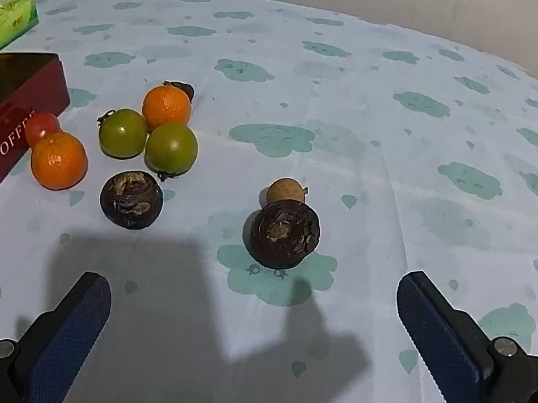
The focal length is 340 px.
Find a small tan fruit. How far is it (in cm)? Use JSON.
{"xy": [285, 190], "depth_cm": 20.7}
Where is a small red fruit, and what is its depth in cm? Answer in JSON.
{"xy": [41, 128], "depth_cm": 23.0}
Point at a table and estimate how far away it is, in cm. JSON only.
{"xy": [368, 77], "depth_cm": 38.2}
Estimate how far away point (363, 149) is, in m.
0.277
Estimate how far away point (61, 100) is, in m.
0.280
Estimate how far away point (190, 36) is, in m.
0.430
